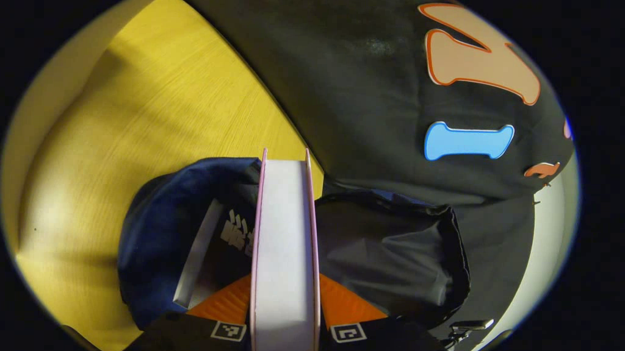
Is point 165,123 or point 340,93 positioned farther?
point 340,93

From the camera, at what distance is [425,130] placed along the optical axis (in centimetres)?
38.1

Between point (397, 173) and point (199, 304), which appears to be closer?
point (199, 304)

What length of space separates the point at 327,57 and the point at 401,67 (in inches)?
4.86

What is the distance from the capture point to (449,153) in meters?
0.429

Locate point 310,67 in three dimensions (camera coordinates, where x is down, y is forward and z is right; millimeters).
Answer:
(-213, 293, 4)

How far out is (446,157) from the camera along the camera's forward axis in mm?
448

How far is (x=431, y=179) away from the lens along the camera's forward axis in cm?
57.2

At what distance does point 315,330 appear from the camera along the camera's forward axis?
7.1 centimetres

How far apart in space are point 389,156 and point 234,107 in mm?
405

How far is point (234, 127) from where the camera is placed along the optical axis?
28.0cm

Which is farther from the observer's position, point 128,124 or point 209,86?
point 209,86

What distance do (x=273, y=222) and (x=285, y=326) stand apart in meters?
0.073

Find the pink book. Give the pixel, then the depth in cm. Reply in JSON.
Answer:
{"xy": [285, 262], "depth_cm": 10.0}

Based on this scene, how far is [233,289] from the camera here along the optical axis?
0.096 m

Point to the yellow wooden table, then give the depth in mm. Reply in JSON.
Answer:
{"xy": [141, 128], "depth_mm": 139}

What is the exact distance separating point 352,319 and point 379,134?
429 millimetres

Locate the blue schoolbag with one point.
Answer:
(166, 231)

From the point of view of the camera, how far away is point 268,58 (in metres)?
0.283

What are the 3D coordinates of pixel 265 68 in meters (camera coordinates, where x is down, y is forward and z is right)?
(-0.231, 0.309, -0.080)
